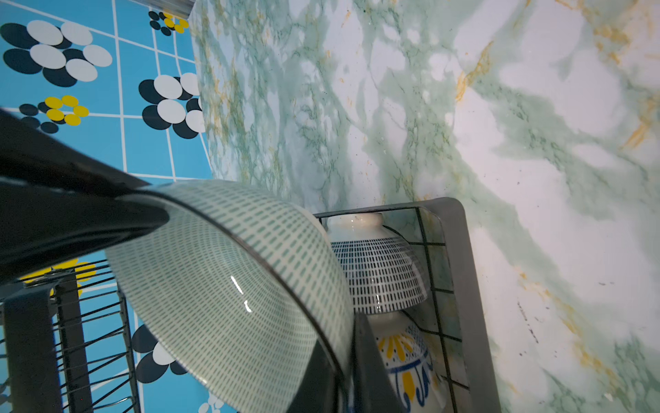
The nearer to the camera, of point (219, 385) and point (361, 353), is point (361, 353).
Of point (570, 391) and point (248, 134), nearest the camera position is point (570, 391).
In the depth comparison of point (155, 241) and point (569, 17), the closer one is point (155, 241).
The scene depth at point (89, 379) is 439 millimetres.
The distance from point (361, 353) to point (569, 17) is 210 millimetres.
Measured point to point, point (570, 391) and point (89, 379) are 722 millimetres apart.
